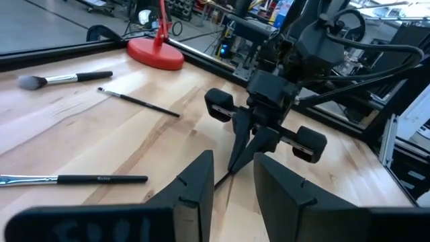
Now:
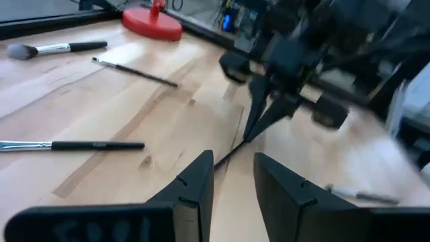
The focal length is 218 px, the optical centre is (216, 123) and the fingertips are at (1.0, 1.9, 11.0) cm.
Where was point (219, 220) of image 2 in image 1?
out of view
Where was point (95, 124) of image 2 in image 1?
[99, 156]
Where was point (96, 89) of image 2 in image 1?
[101, 120]
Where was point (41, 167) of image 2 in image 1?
[46, 202]
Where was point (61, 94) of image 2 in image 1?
[66, 125]
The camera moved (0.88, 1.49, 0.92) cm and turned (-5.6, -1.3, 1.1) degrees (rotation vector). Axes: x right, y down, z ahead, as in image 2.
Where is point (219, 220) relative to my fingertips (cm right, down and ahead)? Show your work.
Same point in image 1: out of view, so can't triangulate
Depth ≈ 20.3 cm
Right of the camera = (x - centre x) * depth / focal length = (219 - 216) * 20.3 / 218 = 0.3 cm
Down from the camera = (y - centre y) * depth / focal length = (220 - 123) * 20.3 / 218 = 9.0 cm
From the fingertips = (right, down, depth) - fingertips = (0.3, 9.0, 20.3) - (1.0, 1.9, 11.0) = (-0.7, 7.1, 9.3) cm
Would the fingertips close on that exact spot? no
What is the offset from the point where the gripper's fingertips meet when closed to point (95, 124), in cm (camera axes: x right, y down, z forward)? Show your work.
Same point in image 1: (99, 156)
Lens distortion: small
With the camera's turn undone = (99, 156) rotated by (5.6, 1.3, -1.1) degrees = (107, 136)
Disparity in x = 107 - 95 = 12 px
Pixels from centre = 107 - 216 = -109 px
Depth = (focal length * move right - pixels from centre * move ahead) / disparity = (218 * 0.88 - (-109) * 0.92) / 12 = (191.84 - (-100.28)) / 12 = 292.12 / 12 = 24.3 cm
Right of the camera ≈ -13.7 cm
Down from the camera ≈ 0.1 cm
From the fingertips = (right, down, depth) - fingertips = (-13.7, 0.1, 24.3) - (1.0, 1.9, 11.0) = (-14.7, -1.8, 13.3) cm
Would the fingertips close on that exact spot? no
